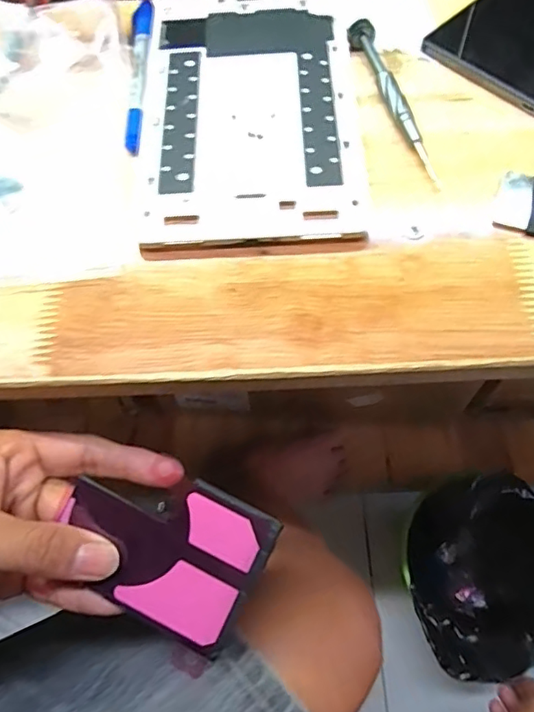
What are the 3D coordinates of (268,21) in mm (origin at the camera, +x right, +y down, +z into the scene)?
(1, -217, 351)

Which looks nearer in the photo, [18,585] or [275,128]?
[18,585]

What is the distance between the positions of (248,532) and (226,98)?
24.1 cm

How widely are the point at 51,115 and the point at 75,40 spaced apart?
5.3 cm

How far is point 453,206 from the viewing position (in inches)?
11.16

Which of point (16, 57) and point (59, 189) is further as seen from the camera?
point (16, 57)

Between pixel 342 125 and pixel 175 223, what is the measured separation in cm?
11.1

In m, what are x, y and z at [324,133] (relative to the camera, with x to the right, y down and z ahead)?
(0.033, -0.125, 0.304)

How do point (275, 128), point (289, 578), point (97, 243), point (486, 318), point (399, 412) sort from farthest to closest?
point (399, 412) > point (289, 578) > point (275, 128) > point (97, 243) > point (486, 318)

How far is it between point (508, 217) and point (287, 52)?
16.9cm

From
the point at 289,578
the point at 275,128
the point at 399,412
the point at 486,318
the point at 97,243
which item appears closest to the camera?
the point at 486,318

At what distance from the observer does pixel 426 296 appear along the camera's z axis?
0.263m

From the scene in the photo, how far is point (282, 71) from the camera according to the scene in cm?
32.4

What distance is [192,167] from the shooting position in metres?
0.300

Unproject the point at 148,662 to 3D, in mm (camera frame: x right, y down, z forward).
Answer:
(-67, 173, 318)

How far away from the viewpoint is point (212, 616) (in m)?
0.242

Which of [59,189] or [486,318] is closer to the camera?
[486,318]

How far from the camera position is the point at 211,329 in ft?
0.863

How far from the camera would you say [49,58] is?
13.38 inches

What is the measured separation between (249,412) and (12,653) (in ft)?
1.623

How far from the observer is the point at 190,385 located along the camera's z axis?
10.07 inches

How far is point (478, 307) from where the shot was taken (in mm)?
259

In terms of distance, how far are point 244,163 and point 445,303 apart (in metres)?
0.131
